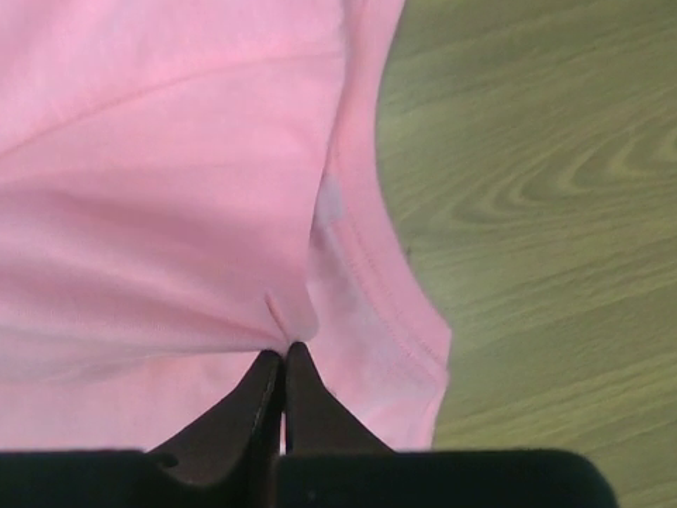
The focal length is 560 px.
Q: Give me the range from the camera to the surface at (351, 227). [centimetres]
A: 21.0
Q: Give me the range from the camera to the surface at (141, 165). [centimetres]
A: 19.0
Q: Give me the range from the camera to the surface at (420, 155). [centimetres]
A: 21.4
Q: Give me the range from the camera to the surface at (140, 445). [centimetres]
A: 20.8
